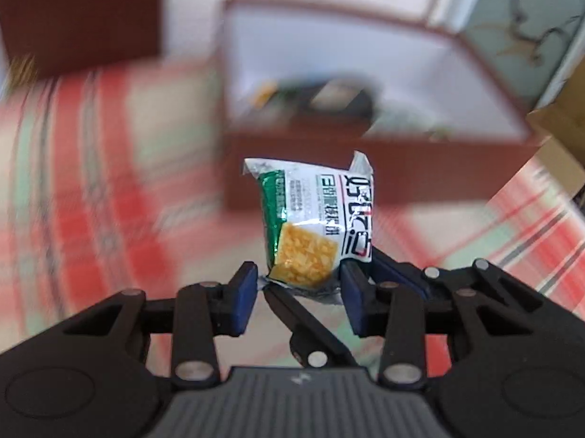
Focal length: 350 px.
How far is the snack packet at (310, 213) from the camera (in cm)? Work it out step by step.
True size ~ 5.6 cm
Opposite edges: (308, 164), (315, 290)
Size in pixels = sqrt((315 - 308)**2 + (290 - 164)**2) = 126 px
Depth = focal length * true size / size in pixels = 350 * 5.6 / 126 = 15.6 cm
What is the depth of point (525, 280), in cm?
28.6
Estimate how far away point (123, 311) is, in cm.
8.0
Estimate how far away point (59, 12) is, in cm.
28.3
